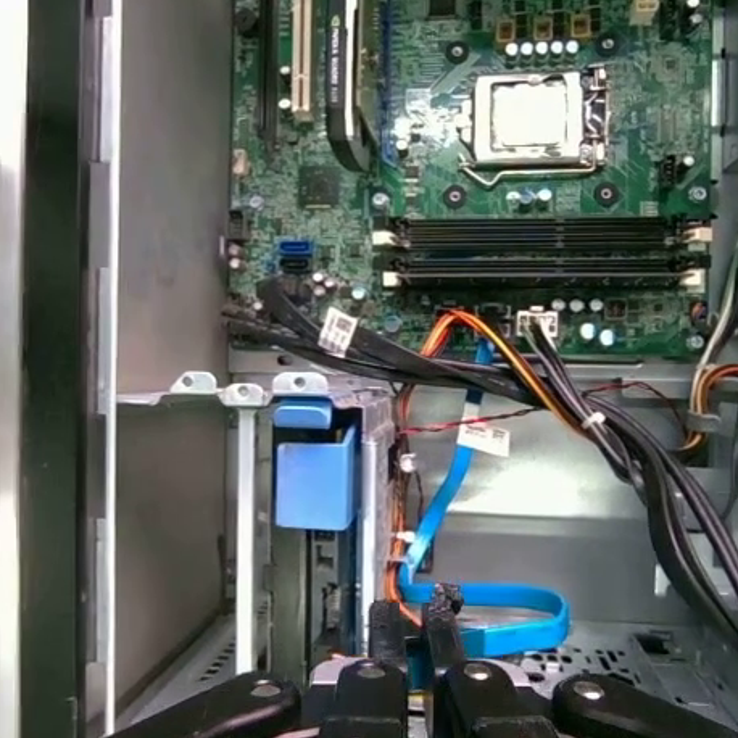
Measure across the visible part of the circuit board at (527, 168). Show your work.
Physical span ≈ 24.0 cm
Edge pixels: (232, 162), (709, 172)
Span in the image = √((709 - 232)² + (172 - 162)²) = 477 px
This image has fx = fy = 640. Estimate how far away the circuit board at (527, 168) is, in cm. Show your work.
Distance from the camera = focal length · physical span / span in the image = 640 · 24.0 / 477 = 32.2 cm
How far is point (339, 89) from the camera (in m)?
0.263
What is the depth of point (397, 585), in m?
0.258
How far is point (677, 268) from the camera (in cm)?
29.7
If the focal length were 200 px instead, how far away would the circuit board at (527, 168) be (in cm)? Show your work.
Distance from the camera = focal length · physical span / span in the image = 200 · 24.0 / 477 = 10.1 cm
